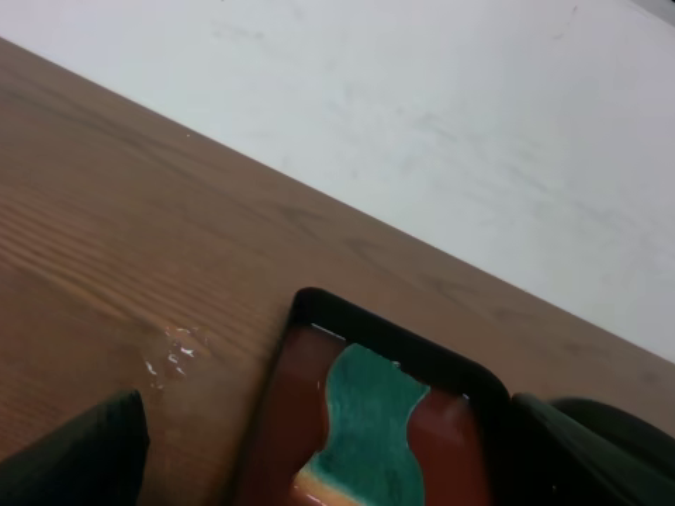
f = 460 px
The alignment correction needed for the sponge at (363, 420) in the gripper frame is 2.5 cm right and 16.3 cm down.
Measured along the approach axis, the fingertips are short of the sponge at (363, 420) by 15.4 cm.
